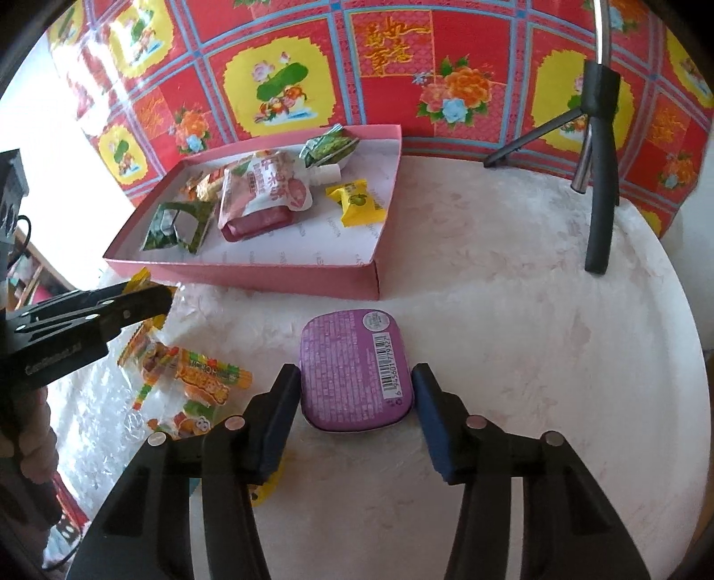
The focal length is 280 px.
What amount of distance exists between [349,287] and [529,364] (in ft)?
0.342

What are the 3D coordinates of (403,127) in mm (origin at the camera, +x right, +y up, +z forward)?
(42, 159, 217)

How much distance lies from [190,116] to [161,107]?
0.050m

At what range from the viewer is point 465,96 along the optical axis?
17.5cm

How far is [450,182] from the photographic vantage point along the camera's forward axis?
8.12 inches

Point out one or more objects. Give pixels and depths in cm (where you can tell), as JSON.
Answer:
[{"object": "purple tin", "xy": [353, 366], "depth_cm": 11.2}, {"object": "tabletop", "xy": [513, 277], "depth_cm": 14.9}, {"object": "tripod", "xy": [598, 179]}]

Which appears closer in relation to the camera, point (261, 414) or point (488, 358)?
point (261, 414)

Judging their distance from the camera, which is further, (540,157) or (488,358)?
(540,157)

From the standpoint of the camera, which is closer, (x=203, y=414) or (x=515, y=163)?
(x=203, y=414)

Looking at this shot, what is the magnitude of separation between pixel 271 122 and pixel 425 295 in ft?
0.764

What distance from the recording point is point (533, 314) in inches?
5.30

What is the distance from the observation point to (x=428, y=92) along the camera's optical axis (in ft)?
0.595

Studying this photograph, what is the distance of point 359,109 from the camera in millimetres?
210

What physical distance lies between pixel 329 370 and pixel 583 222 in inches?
9.11

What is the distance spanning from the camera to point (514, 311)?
5.41 inches

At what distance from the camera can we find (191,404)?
110 mm

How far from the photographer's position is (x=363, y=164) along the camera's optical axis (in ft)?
0.745

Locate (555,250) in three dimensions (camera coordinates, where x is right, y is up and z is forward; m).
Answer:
(0.140, 0.034, 0.156)
